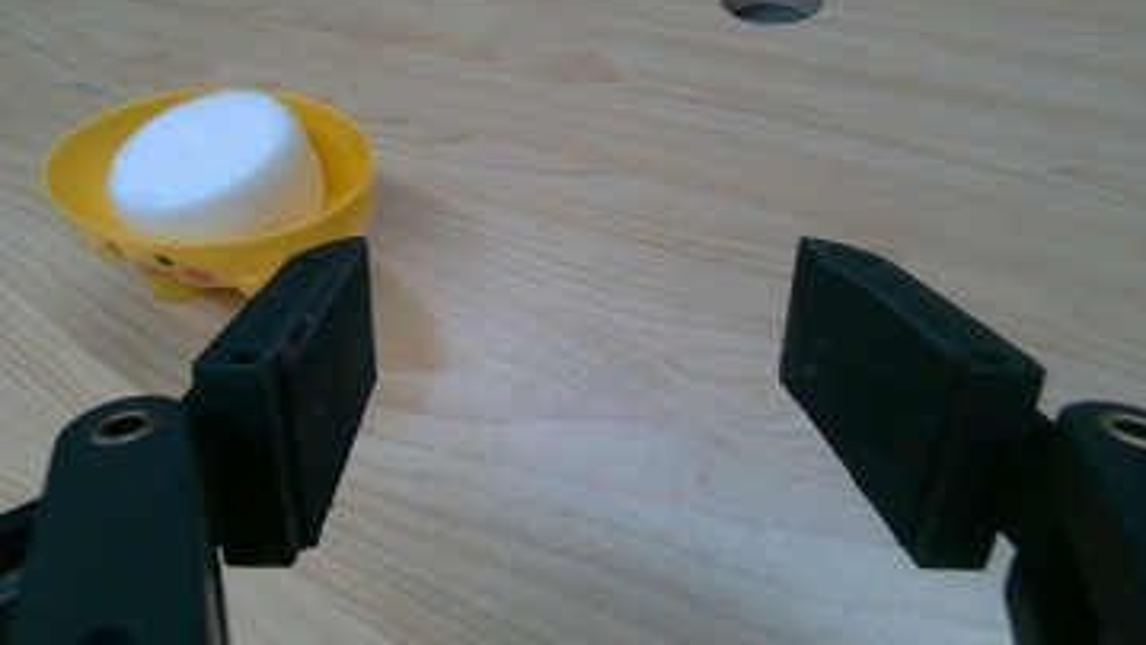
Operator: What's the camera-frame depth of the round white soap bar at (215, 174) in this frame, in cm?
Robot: 21.1 centimeters
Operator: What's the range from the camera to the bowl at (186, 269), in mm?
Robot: 212 millimeters
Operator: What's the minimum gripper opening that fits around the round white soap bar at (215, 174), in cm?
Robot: 6.3 centimeters
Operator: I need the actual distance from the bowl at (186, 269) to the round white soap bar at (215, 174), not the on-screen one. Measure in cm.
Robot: 3.1 centimeters
